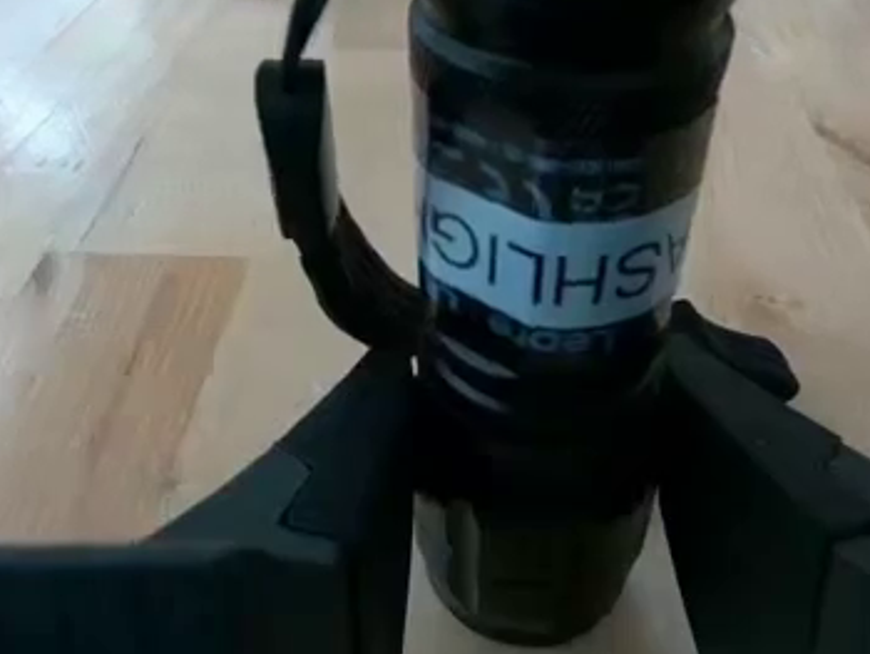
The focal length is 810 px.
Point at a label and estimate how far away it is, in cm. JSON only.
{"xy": [565, 274], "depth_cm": 7.1}
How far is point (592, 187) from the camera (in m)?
0.067
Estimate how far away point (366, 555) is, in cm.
6.7
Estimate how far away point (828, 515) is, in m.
0.062
